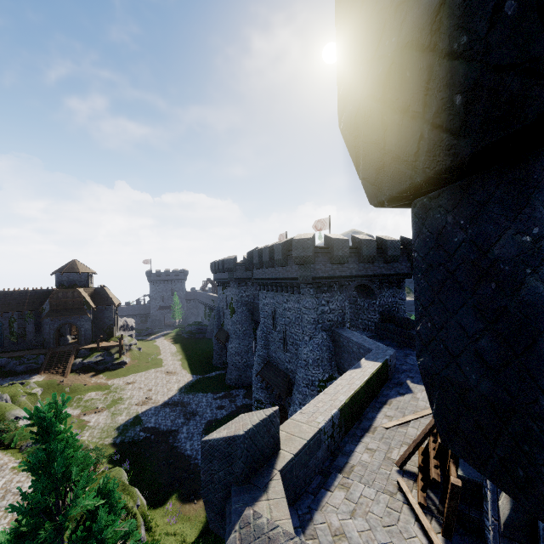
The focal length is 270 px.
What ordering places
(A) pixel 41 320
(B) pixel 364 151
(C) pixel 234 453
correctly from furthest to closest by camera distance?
(A) pixel 41 320 > (C) pixel 234 453 > (B) pixel 364 151

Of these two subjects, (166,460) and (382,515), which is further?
(166,460)

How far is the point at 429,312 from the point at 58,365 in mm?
50084

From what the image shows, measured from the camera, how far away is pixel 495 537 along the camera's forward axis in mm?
2396

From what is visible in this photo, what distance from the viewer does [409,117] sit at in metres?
1.51

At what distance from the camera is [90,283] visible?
49.7 metres

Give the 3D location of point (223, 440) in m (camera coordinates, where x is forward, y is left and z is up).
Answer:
(5.53, 0.98, -3.43)

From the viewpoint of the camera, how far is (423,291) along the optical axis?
1886 millimetres

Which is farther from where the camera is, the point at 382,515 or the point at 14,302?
the point at 14,302

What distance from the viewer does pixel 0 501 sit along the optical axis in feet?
50.0

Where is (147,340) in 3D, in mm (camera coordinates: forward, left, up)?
(64125, 29357, -16131)

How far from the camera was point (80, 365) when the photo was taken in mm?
39219

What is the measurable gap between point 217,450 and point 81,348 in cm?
4599

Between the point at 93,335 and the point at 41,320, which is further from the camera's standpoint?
the point at 93,335

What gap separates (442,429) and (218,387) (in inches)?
1489

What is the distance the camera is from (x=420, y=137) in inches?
58.9

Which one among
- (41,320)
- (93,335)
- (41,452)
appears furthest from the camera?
(93,335)

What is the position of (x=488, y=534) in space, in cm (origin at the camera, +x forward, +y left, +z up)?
(488, -388, -470)

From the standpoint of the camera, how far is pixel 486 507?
193 inches

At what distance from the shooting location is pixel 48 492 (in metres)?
6.61

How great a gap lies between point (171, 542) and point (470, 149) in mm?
20461

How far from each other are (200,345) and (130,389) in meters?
22.8

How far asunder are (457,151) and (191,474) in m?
25.4
